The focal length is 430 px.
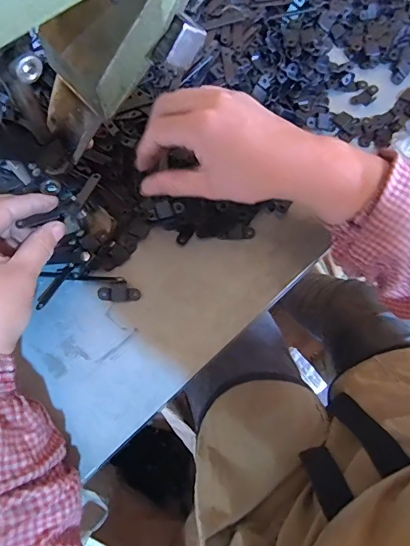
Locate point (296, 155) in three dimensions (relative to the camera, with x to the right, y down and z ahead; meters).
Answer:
(0.065, -0.083, 0.305)

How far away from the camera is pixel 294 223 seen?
1.267ft

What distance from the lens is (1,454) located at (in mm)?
243

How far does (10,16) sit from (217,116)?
0.165m

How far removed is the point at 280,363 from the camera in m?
0.556

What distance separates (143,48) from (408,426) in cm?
47.2

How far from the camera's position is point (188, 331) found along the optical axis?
35.6 centimetres

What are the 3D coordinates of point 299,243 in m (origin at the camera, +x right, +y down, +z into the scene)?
(0.084, -0.026, 0.384)

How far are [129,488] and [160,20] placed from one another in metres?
0.938

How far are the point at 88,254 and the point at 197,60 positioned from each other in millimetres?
217

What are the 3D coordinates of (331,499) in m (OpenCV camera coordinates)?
(0.118, 0.212, 0.403)

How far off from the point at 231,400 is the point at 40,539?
0.963ft

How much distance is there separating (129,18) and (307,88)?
0.283 metres

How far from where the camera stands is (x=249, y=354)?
0.539 m

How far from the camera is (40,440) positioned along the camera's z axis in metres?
0.276

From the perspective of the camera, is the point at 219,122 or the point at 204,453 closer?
the point at 219,122

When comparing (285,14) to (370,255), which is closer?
(370,255)

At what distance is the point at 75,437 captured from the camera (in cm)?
32.4

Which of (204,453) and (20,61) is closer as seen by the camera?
(20,61)

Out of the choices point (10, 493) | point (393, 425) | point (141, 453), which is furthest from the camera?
point (141, 453)

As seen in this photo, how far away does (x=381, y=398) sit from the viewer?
55.8cm

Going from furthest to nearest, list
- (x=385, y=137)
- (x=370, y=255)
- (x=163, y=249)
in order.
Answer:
(x=385, y=137) > (x=163, y=249) > (x=370, y=255)

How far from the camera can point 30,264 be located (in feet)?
1.000
